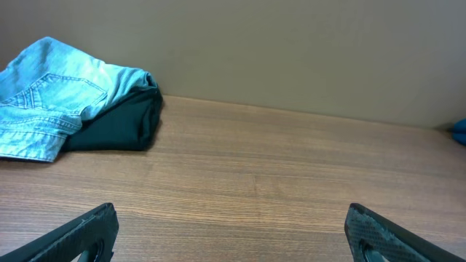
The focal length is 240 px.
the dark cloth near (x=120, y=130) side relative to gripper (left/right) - Left
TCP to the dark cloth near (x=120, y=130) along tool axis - 27cm
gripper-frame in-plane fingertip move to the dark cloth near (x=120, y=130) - Left: 18cm and down: 9cm
